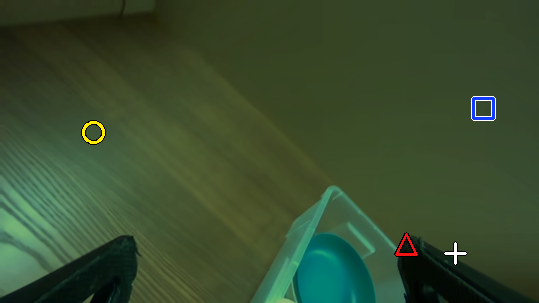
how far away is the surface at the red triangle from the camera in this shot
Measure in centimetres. The depth is 9.2 cm.
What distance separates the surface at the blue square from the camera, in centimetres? Looks like 59.1 cm.
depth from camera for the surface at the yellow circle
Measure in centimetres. About 48.6 cm from the camera.
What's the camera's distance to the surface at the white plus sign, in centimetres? The surface at the white plus sign sits about 80.8 cm away.
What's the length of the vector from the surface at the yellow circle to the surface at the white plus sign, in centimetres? ~98.7 cm
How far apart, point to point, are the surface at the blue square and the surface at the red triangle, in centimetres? Around 66.6 cm, point to point.
